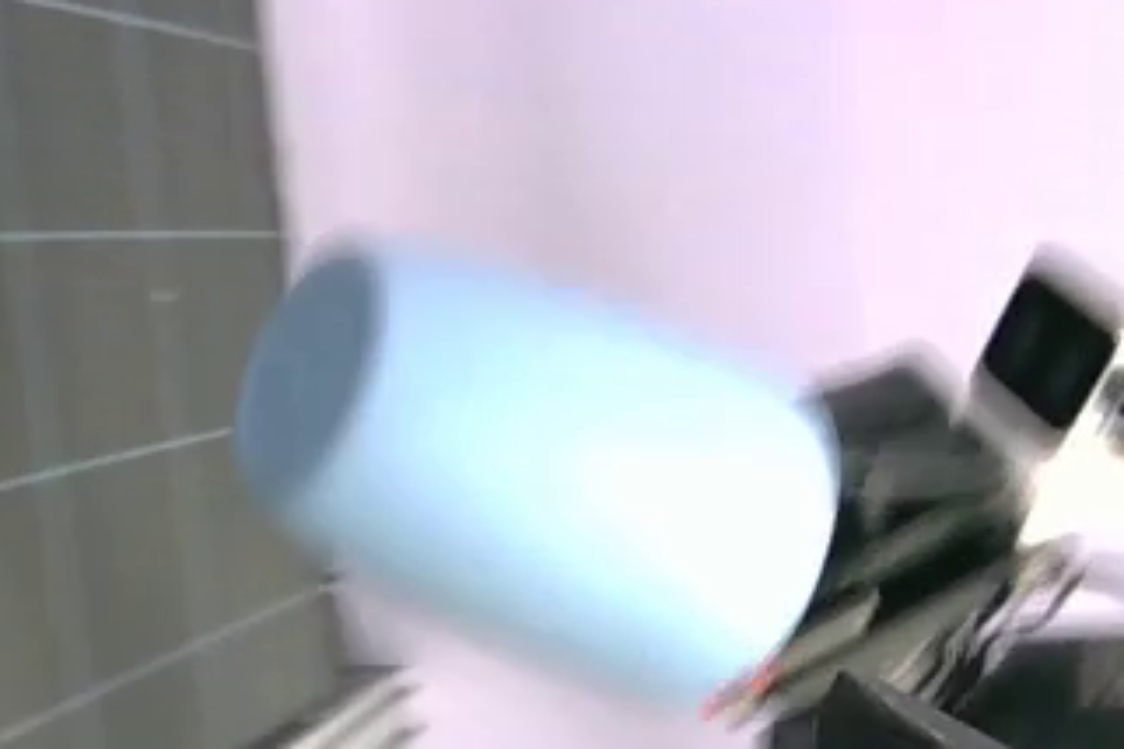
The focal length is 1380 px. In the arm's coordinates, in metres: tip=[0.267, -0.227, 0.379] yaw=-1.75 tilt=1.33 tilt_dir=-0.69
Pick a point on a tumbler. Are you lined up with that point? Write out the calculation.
Tumbler: pixel (540, 477)
Going straight down, the gripper lands: left of the image
Offset right in the image ≈ 0.096 m
Offset up in the image ≈ 0.039 m
Image right, in the arm's axes = (cos(yaw), sin(yaw)) = (cos(-1.75), sin(-1.75)) = (-0.178, -0.984)
Image up, in the arm's axes = (-sin(yaw), cos(yaw)) = (0.984, -0.178)
Move = offset right × image right + offset up × image up = 0.096 × (-0.178, -0.984) + 0.039 × (0.984, -0.178) = (0.021, -0.101) m
Goal = tip + move = (0.267, -0.227) + (0.021, -0.101) = (0.288, -0.328) m
Length of the move = √(0.021² + (-0.101)²) = 0.103 m
Lined up (within 0.02 m)? 0.103 ≥ 0.02, so no
